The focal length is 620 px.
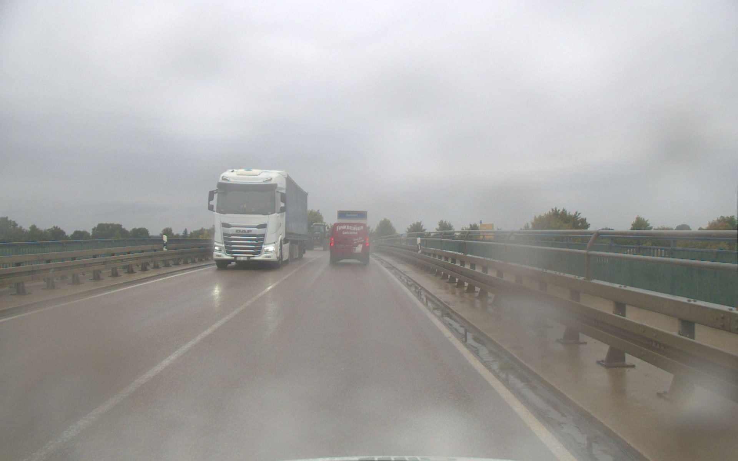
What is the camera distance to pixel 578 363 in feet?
21.9

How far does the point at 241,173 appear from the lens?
25.2 metres

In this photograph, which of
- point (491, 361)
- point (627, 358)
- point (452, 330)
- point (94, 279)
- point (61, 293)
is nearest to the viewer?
point (627, 358)

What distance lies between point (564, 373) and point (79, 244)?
51.7 ft

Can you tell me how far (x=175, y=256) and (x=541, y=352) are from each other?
62.9 ft

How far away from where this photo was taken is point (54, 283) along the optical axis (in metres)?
14.6

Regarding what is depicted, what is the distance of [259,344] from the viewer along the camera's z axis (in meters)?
8.08

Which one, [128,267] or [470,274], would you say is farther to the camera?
[128,267]

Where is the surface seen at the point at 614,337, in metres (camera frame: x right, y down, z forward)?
(2.37, 1.05, 6.14)

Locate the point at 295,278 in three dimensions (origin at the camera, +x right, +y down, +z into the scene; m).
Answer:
(-2.43, 1.51, 18.98)

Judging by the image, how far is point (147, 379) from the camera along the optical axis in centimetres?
612

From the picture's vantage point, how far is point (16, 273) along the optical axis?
12612mm

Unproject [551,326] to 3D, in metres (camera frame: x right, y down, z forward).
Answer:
(2.57, 1.39, 9.06)

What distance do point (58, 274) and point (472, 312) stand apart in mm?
9521

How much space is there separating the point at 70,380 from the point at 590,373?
16.7 feet

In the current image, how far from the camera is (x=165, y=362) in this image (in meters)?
6.96

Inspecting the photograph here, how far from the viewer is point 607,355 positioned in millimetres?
7017

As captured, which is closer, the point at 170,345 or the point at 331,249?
the point at 170,345

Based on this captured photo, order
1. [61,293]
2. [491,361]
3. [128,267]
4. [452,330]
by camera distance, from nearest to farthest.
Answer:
1. [491,361]
2. [452,330]
3. [61,293]
4. [128,267]

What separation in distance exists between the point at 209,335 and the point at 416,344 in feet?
9.48

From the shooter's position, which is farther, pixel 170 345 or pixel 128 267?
pixel 128 267

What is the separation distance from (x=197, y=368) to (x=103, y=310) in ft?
17.7

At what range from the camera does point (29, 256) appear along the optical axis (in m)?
13.5
